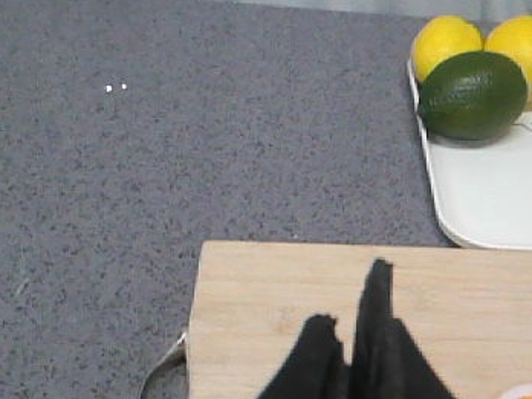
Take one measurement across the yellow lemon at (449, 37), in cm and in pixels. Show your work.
Real size ≈ 5.6 cm
Edges: (412, 58), (472, 25)
Size in the image = √((472 − 412)² + (58 − 25)²) = 68 px
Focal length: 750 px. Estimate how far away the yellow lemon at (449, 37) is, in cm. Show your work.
Depth = focal length × real size / size in the image = 750 × 5.6 / 68 = 61.8 cm
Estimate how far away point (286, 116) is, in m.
0.574
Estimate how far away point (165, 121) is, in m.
0.553
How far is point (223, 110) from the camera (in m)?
0.573
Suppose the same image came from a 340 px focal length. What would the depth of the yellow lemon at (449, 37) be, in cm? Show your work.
Depth = focal length × real size / size in the image = 340 × 5.6 / 68 = 28.0 cm
